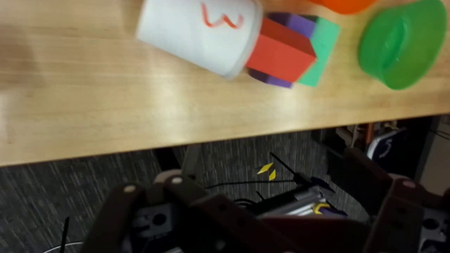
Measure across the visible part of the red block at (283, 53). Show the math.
Actual size: about 4.8 cm
Opposite edges: (275, 77), (292, 30)
Size in pixels = sqrt((292 - 275)^2 + (77 - 30)^2) = 50 px
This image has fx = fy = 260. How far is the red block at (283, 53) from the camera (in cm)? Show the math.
Depth = focal length * actual size / size in pixels = 260 * 4.8 / 50 = 25.0 cm
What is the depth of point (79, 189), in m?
1.449
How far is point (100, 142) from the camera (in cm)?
27.1
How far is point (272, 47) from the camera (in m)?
0.225
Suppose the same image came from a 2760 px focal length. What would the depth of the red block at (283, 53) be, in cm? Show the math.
Depth = focal length * actual size / size in pixels = 2760 * 4.8 / 50 = 265.0 cm
